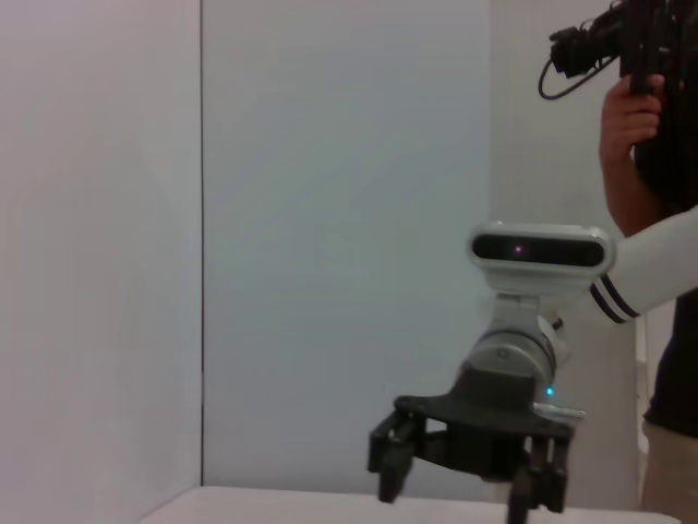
Query: Does the point at (205, 409) fall at a range of less than 100 cm from the camera? Return JSON.
Result: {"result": true}
Query: Compute the norm of the vector from the point at (226, 313) to the point at (338, 392). Use centimeters. Return JSON.
Result: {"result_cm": 17.6}
Query: hey which is further back, the point at (338, 392) or the point at (96, 329)
Return JSON.
Result: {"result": "point at (338, 392)"}
Query: What's the camera depth reading for the point at (226, 313)? Use centimeters. Return JSON.
Result: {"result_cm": 85.9}
